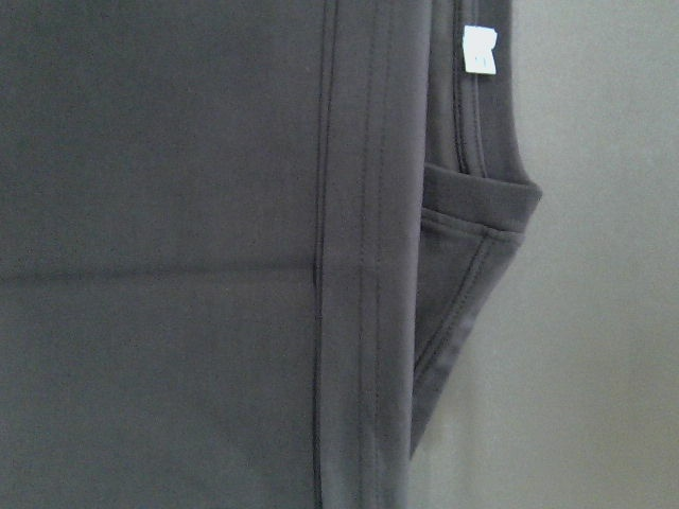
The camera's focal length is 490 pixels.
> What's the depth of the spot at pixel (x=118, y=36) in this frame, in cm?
17.9 cm
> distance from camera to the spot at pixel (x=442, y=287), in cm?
19.0 cm
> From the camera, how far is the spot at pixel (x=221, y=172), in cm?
18.3 cm
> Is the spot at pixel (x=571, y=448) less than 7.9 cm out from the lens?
No
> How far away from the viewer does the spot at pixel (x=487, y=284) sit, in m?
0.192 m
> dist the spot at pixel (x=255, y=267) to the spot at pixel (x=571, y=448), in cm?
14.4 cm
